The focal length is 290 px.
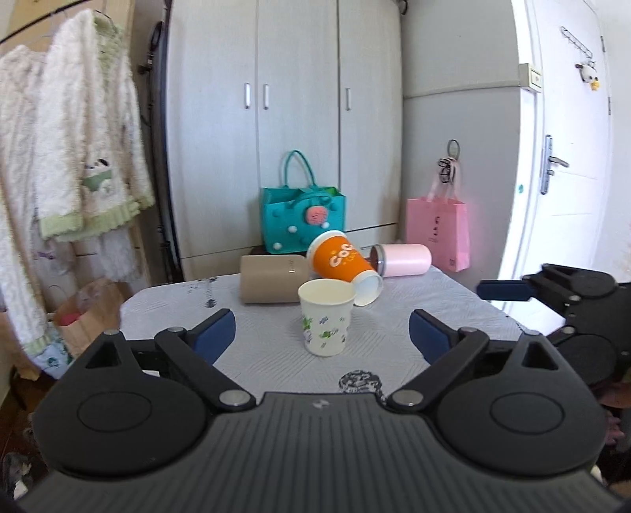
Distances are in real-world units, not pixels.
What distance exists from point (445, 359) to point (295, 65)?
1215 millimetres

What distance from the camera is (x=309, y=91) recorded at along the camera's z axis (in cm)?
108.9

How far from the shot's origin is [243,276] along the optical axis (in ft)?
1.41

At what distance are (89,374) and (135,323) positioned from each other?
1.338ft

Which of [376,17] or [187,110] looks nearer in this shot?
[187,110]

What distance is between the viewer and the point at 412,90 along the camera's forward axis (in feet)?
4.07

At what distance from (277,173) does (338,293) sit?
34.45 inches

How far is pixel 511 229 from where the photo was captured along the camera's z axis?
0.87m

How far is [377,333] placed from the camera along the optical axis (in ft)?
1.30

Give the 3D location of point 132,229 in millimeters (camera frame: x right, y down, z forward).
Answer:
(-764, -54, 1033)

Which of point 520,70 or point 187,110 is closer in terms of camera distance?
point 520,70

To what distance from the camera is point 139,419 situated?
0.148 feet

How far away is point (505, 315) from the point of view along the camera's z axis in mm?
420

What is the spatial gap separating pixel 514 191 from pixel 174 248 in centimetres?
125.0

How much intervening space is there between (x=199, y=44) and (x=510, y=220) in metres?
1.28

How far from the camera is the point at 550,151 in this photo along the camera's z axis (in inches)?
31.59

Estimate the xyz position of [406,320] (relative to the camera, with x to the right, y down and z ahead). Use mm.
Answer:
(133, 119, 426)

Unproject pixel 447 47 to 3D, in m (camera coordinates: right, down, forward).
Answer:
(0.543, -0.823, 0.952)

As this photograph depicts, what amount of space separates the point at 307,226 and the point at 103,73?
0.86 meters

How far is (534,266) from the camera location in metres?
0.98

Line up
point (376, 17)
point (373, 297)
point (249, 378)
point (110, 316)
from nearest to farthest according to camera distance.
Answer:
point (249, 378), point (373, 297), point (110, 316), point (376, 17)

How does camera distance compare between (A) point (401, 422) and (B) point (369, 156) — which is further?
(B) point (369, 156)

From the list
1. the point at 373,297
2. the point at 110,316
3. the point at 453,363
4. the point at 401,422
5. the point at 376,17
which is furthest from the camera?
the point at 376,17
